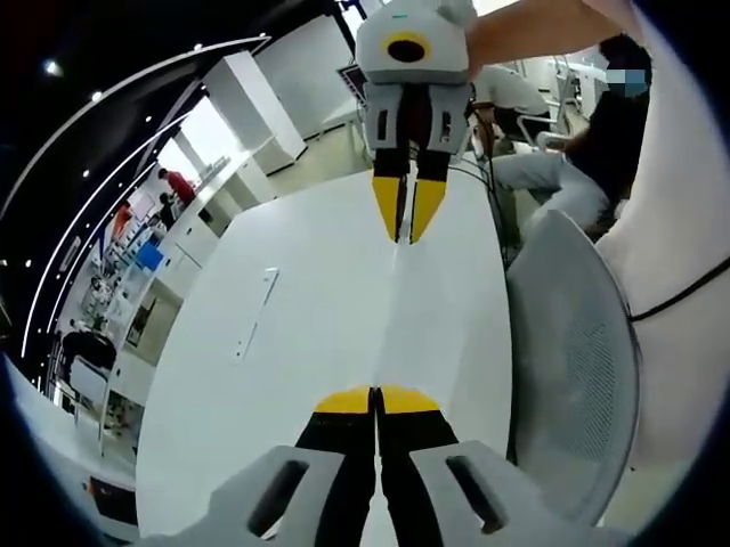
For the white table at (x=308, y=341) versus the spot at (x=276, y=108), closer to the camera is the white table at (x=308, y=341).
As for the slim white strip at (x=257, y=312) and the spot at (x=381, y=369), the farther away is the slim white strip at (x=257, y=312).
Checking the spot at (x=551, y=304) against the spot at (x=329, y=130), the farther from the camera turns out to be the spot at (x=329, y=130).
Between the spot at (x=314, y=367) and the spot at (x=448, y=416), the one lying at greater depth is the spot at (x=314, y=367).
The spot at (x=400, y=287) is at a depth of 471mm.
The actual distance between the slim white strip at (x=257, y=312) and the spot at (x=400, y=287) is close to 391mm.
The white table at (x=308, y=341) and the spot at (x=276, y=108) are 4550mm apart.
The distance of the spot at (x=448, y=416) from the spot at (x=381, y=369) is about 138mm.
